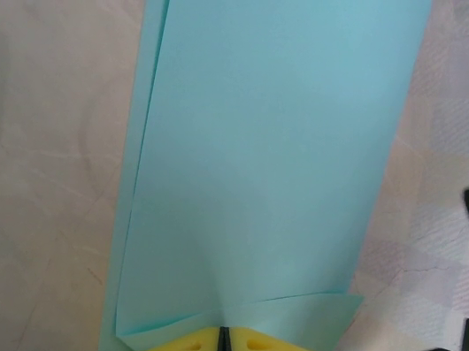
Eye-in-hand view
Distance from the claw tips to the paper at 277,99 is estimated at 0.065 m.
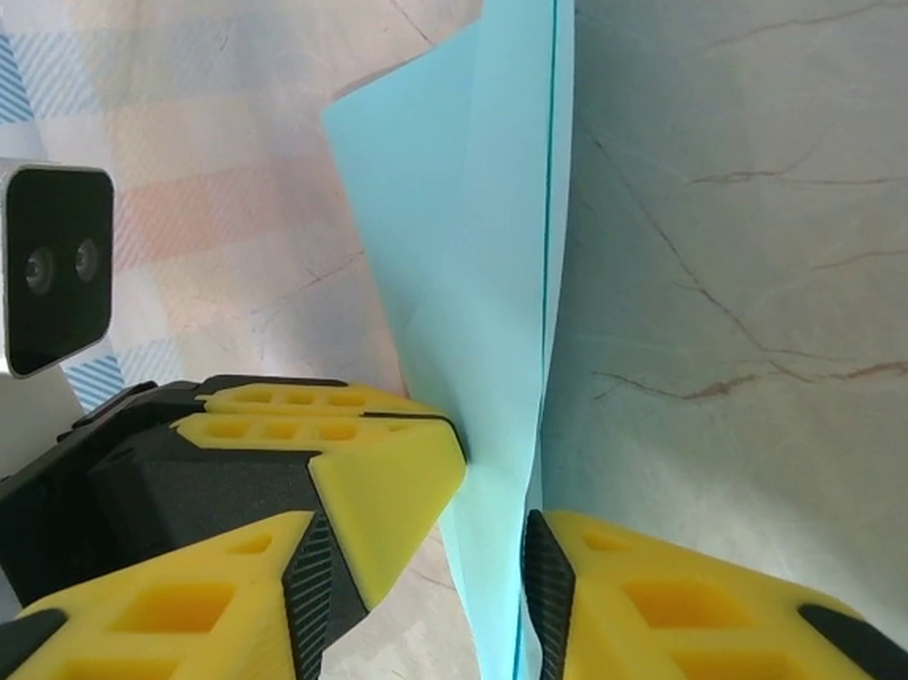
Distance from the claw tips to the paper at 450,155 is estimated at 0.072 m.
